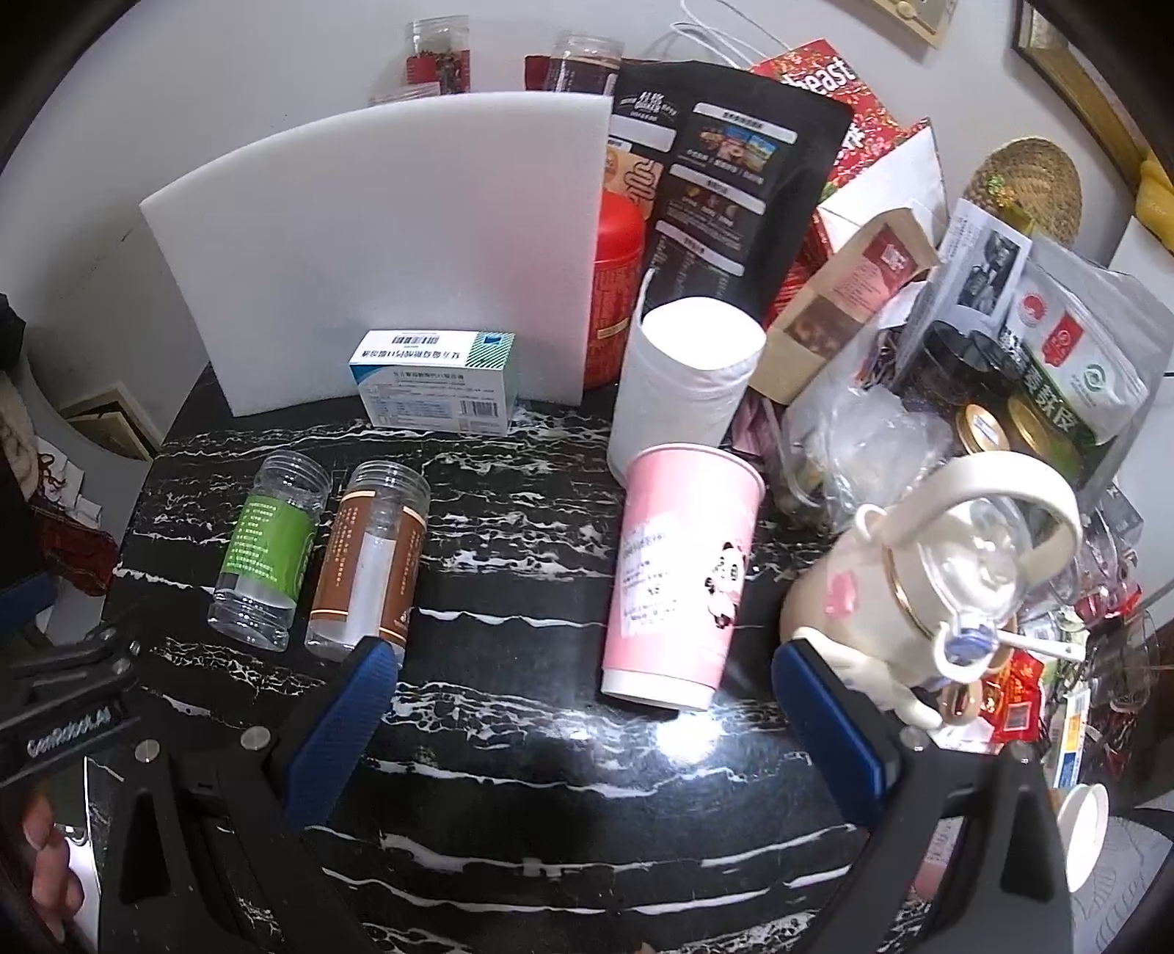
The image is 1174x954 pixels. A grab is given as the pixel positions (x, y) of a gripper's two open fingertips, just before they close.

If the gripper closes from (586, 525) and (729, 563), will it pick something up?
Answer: No

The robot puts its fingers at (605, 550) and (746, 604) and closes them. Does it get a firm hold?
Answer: Yes

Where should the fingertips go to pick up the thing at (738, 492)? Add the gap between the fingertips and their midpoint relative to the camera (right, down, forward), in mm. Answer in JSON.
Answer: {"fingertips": [[601, 564], [751, 600]], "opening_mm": 90, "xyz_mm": [53, 44, 248]}

